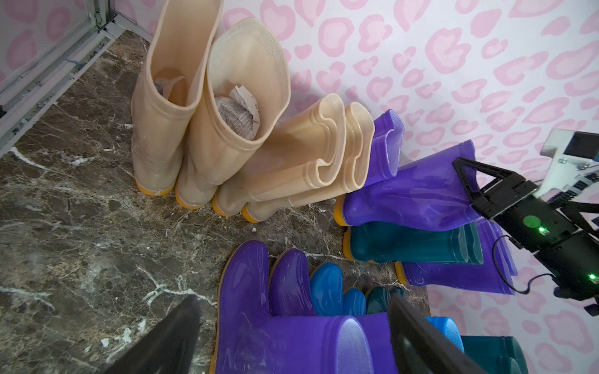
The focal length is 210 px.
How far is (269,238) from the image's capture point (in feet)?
1.528

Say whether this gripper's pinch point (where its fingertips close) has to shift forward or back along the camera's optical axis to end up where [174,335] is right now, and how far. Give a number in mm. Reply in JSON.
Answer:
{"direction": "back", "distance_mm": 21}

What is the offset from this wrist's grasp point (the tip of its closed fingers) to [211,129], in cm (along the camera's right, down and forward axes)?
(-7.0, -9.7, 8.7)

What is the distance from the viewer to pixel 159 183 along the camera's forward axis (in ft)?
1.039

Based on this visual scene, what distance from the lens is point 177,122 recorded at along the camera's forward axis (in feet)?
0.541

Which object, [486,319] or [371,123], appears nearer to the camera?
[371,123]

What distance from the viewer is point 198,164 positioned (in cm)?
24.2

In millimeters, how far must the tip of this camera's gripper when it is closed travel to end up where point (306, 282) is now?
357

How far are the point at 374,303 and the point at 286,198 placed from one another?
0.402m

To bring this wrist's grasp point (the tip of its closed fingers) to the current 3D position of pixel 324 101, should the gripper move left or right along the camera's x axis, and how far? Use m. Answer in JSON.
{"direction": "right", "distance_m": 0.041}

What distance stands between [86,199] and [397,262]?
0.803 metres

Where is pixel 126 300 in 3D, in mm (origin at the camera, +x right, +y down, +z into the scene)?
(-237, 152, 298)

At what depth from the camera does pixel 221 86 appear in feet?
0.889

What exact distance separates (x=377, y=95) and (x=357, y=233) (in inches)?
13.35

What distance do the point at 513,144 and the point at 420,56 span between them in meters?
0.409

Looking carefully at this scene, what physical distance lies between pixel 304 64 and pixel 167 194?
0.389 m

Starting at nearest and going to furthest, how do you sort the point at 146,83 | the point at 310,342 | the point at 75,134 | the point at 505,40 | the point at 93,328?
the point at 146,83
the point at 310,342
the point at 93,328
the point at 75,134
the point at 505,40

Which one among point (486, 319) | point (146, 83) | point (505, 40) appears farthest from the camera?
point (486, 319)

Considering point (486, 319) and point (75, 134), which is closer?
point (75, 134)

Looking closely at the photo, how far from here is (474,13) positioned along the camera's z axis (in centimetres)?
37.4

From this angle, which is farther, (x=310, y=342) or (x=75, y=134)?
(x=75, y=134)

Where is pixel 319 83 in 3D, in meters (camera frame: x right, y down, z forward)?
(0.067, -0.238, 0.516)

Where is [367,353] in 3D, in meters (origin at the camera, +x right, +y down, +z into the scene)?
(0.062, 0.128, 0.171)

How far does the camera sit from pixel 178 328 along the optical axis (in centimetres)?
7.7

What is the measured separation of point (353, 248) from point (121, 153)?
1.773 feet

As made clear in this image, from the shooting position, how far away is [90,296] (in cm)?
27.9

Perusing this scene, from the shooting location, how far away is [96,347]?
0.878 feet
